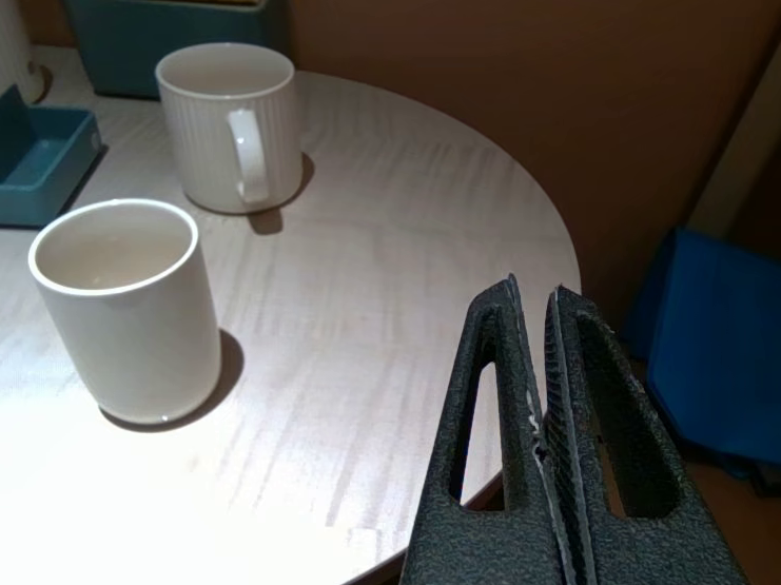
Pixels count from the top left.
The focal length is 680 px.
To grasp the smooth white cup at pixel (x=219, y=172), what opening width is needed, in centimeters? I'd say 9.2 centimeters.
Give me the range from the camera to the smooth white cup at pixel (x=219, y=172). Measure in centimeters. It's roughly 49.2 centimeters from the lens.
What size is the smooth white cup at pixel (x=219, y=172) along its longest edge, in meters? About 0.131 meters.
